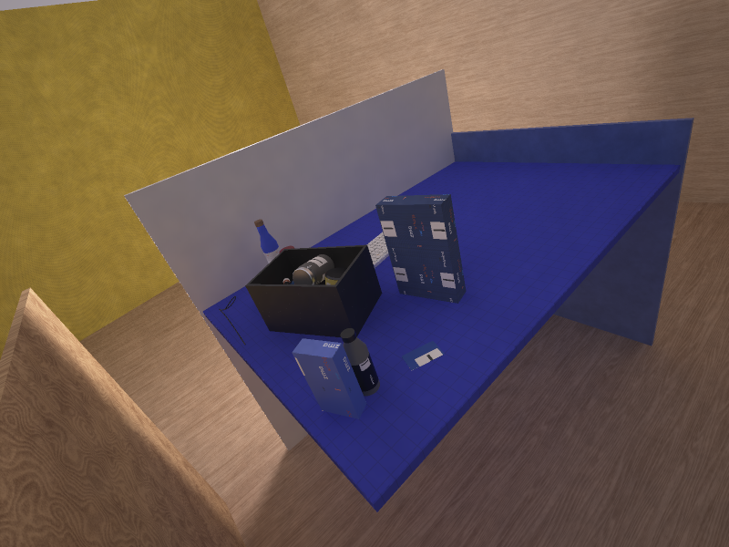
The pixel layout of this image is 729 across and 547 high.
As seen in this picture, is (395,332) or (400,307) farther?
(400,307)

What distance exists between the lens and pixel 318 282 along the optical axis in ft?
3.245

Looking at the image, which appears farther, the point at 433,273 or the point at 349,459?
the point at 433,273

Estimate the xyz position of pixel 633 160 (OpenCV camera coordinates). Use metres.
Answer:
(1.017, -0.425, 1.349)

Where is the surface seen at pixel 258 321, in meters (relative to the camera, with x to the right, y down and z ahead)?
(-0.341, 0.153, 1.146)

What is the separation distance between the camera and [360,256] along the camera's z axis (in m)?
0.967

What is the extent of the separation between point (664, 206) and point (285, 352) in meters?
1.478

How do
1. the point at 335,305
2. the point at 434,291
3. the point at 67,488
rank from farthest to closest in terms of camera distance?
the point at 434,291 > the point at 335,305 > the point at 67,488

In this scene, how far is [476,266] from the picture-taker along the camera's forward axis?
1.071 metres

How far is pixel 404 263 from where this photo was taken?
97.7cm

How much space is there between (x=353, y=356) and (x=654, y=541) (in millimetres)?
1199

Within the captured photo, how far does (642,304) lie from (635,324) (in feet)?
0.419

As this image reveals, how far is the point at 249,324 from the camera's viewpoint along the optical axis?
1.147 metres

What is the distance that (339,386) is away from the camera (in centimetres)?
68.5

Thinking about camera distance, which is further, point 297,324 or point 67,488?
point 297,324

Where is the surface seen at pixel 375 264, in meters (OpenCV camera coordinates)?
(0.039, -0.030, 1.227)

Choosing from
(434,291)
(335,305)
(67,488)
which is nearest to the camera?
(67,488)

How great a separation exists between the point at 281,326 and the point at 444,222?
552mm

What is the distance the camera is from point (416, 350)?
846 millimetres

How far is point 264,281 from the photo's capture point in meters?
1.055

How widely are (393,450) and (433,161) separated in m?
1.549

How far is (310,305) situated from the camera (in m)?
0.937

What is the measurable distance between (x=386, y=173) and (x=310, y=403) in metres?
1.196
